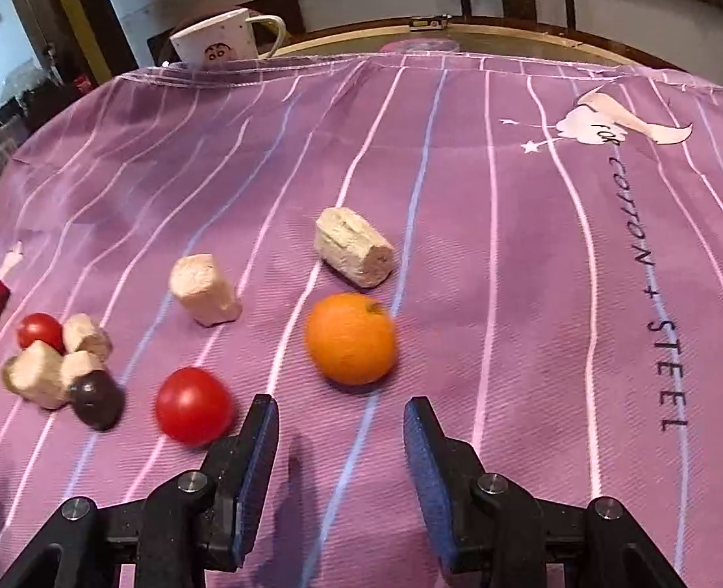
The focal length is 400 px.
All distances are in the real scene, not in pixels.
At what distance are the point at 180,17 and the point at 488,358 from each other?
1.934 m

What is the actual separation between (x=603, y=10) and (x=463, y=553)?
156.9cm

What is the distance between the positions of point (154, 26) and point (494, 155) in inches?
76.31

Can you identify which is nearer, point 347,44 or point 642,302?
point 642,302

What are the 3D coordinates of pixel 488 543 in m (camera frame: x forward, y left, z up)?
(0.062, -0.025, -0.047)

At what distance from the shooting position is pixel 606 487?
106 millimetres

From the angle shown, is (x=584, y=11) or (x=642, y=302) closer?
(x=642, y=302)

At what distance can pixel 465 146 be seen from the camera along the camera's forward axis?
0.253 meters

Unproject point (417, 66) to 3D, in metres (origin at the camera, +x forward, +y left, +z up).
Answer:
(0.359, -0.060, 0.232)

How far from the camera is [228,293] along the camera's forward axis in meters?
0.181

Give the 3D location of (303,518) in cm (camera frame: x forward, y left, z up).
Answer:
(12.0, 1.9, -7.7)

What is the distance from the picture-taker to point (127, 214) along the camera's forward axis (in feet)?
0.913

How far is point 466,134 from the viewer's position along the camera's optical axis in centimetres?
26.4

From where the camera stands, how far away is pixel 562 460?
116mm

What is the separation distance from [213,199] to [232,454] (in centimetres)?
21.7

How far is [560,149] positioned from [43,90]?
1.631m

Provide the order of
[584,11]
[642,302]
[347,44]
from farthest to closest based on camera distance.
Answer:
[584,11]
[347,44]
[642,302]

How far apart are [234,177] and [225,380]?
170 millimetres

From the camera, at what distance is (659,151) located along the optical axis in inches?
8.46

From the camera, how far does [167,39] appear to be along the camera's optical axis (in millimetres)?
1418

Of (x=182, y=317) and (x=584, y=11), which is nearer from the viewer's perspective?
(x=182, y=317)

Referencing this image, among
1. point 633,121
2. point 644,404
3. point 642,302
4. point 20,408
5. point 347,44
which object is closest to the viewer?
point 644,404

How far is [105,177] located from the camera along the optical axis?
32.6 centimetres
